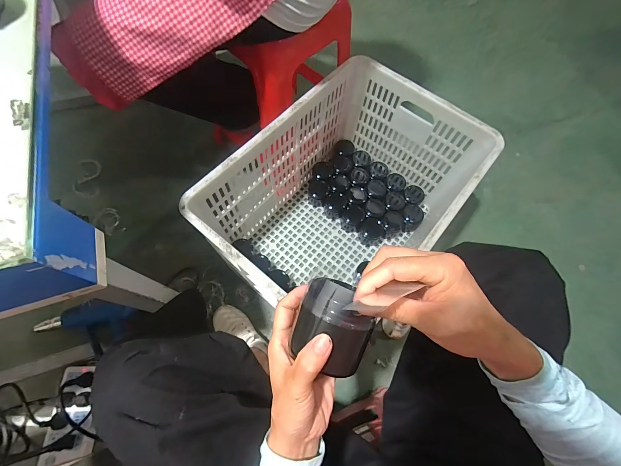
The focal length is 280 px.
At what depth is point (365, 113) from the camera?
32.26 inches

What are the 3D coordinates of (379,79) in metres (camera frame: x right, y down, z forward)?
(0.174, -0.388, 0.708)

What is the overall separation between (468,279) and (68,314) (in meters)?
0.902

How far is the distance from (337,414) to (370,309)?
575 mm

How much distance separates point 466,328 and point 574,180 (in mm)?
1080

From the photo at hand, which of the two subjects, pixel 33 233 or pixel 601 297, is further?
pixel 601 297

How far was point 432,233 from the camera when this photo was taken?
0.526 m

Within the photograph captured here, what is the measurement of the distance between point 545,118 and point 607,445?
1238 mm

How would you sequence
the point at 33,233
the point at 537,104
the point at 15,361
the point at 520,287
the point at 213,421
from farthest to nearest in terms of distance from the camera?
the point at 537,104 > the point at 15,361 > the point at 520,287 > the point at 213,421 > the point at 33,233

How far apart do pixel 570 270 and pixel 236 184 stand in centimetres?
104.3

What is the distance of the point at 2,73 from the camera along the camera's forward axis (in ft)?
0.976

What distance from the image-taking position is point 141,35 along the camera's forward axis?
1.622ft

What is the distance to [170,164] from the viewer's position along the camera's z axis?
3.078ft

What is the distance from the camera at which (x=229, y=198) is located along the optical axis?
25.73 inches

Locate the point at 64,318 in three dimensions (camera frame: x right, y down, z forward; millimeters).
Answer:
(-617, 214, 701)

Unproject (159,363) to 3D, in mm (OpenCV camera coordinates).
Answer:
(-196, 169, 363)

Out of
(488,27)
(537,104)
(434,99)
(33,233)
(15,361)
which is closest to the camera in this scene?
(33,233)

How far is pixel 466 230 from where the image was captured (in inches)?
36.60

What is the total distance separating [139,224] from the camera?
883 mm

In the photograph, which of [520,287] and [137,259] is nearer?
[520,287]

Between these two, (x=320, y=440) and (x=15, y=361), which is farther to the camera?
(x=15, y=361)

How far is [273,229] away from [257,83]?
40.8cm

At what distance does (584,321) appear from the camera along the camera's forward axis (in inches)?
31.61
